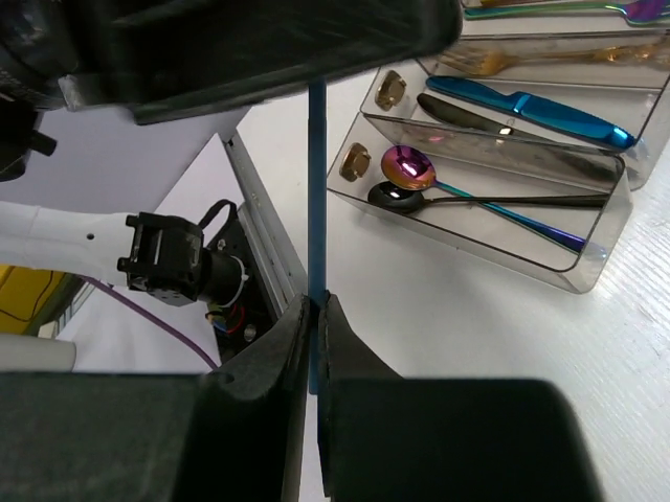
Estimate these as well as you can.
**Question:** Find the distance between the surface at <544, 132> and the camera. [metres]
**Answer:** Estimated at 0.331 m.

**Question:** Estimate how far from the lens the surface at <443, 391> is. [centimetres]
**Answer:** Somewhere near 3.3 cm.

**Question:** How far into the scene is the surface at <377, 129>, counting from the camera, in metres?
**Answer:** Somewhere near 0.402 m.

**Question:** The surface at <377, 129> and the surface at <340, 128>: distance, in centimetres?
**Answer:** Approximately 10.7 cm.

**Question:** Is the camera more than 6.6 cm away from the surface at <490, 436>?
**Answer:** no

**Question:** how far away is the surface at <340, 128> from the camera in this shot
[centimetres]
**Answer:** About 49.9 cm.

